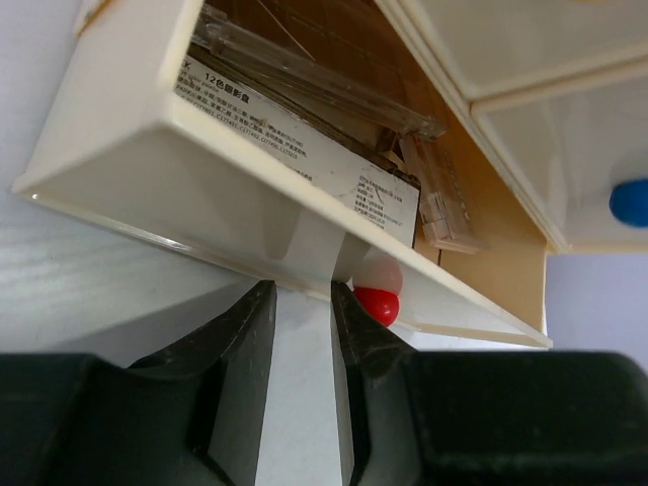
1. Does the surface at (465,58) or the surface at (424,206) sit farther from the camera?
the surface at (424,206)
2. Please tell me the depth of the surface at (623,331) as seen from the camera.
0.544 m
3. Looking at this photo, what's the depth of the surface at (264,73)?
0.130 m
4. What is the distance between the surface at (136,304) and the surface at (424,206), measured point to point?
0.130 m
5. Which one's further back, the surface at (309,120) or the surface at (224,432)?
the surface at (309,120)
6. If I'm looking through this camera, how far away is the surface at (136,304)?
0.120 m
